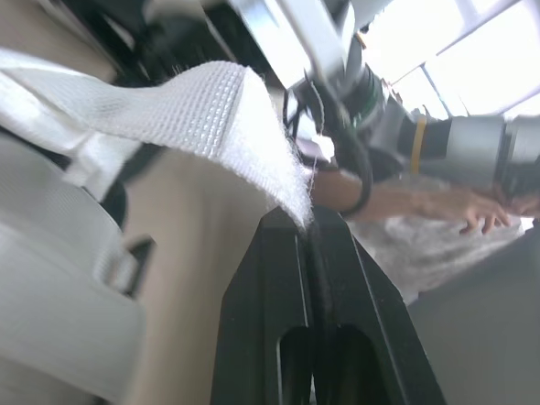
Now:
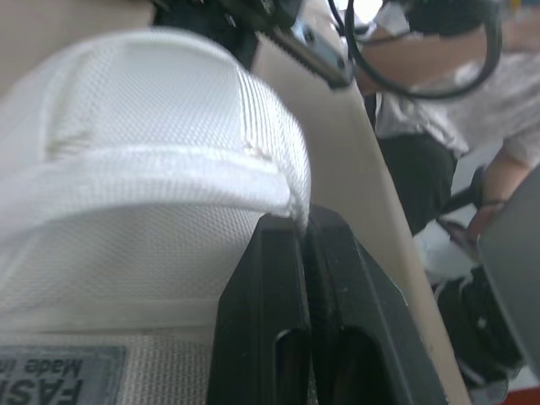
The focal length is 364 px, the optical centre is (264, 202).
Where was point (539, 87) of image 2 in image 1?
[451, 254]
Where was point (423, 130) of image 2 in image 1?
hidden
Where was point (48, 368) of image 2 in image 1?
out of view
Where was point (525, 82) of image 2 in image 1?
[441, 247]
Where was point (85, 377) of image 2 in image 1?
out of view
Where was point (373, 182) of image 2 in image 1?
hidden
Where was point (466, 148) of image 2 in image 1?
hidden
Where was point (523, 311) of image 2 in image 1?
out of view
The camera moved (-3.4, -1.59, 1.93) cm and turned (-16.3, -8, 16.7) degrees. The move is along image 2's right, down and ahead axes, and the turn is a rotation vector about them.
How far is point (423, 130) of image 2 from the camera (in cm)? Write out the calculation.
Match in image 1: hidden, so can't triangulate
Depth by eye ≈ 85.0 cm
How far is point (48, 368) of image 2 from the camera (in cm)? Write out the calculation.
Match in image 1: out of view, so can't triangulate
Depth by eye ≈ 7.3 cm
